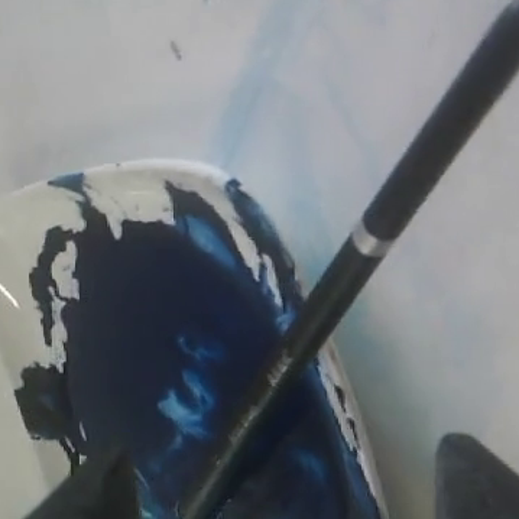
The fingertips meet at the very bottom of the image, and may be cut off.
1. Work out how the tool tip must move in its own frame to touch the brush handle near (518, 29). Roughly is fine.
In the end effector's own frame, reaching the brush handle near (518, 29) takes a move of 5 centimetres to the right, 8 centimetres up and 6 centimetres forward.
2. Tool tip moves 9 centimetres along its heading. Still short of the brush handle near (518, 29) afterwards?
no
